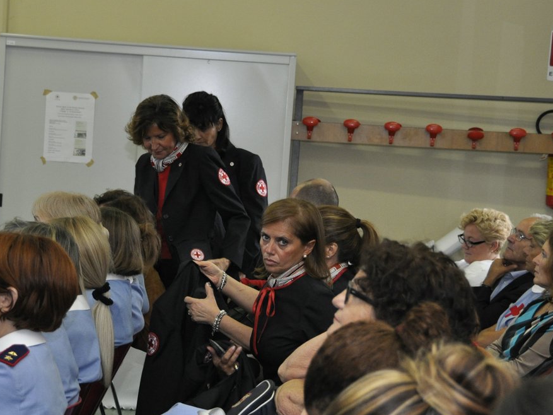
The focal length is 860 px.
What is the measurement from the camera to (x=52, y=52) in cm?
579

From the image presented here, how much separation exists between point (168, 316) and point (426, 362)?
6.54 feet

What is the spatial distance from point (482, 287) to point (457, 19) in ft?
8.00

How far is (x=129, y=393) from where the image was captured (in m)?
4.86

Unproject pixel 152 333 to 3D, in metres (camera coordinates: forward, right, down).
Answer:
(3.25, -0.47, 0.49)

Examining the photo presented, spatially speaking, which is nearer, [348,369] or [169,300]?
[348,369]

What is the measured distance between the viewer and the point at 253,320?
317 cm

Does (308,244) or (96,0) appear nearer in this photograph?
(308,244)

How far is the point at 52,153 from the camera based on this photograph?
5813 millimetres

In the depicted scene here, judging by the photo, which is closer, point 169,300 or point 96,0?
point 169,300

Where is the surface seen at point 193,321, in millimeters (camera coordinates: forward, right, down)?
(3223, -316, 434)

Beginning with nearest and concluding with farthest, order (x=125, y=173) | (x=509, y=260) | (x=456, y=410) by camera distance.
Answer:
(x=456, y=410) → (x=509, y=260) → (x=125, y=173)

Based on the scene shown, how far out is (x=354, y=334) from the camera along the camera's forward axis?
162 cm

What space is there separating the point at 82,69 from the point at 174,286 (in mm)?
2979

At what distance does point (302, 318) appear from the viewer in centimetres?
290

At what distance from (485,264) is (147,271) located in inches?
79.4

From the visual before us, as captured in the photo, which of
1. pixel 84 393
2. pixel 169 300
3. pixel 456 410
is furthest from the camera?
pixel 169 300

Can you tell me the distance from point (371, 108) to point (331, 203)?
7.89 feet

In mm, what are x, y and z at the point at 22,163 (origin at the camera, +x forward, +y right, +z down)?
(5815, -1756, -305)

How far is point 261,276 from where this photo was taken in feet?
11.8

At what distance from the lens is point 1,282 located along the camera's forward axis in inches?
80.6

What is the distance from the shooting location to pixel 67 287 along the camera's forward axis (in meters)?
2.12

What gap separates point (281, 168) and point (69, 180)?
57.4 inches
